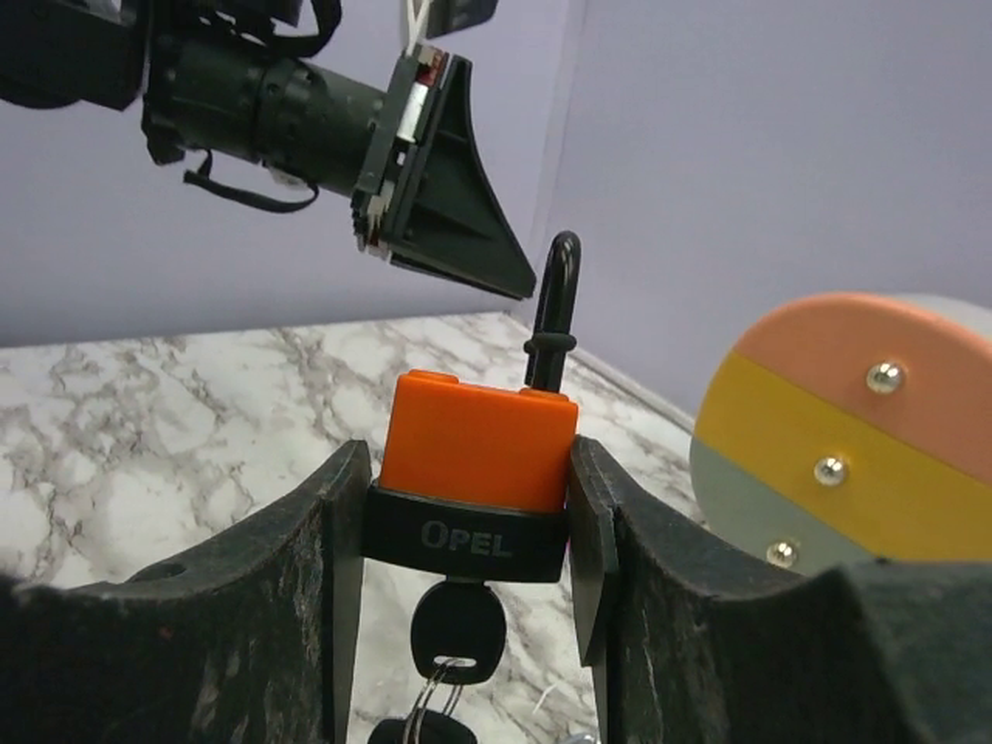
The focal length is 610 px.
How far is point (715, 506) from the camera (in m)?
0.501
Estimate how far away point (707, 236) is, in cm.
72.9
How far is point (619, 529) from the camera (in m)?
0.091
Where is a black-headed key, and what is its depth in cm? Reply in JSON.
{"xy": [456, 628], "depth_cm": 14.0}
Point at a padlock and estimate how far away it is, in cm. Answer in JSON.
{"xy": [481, 442], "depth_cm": 13.3}
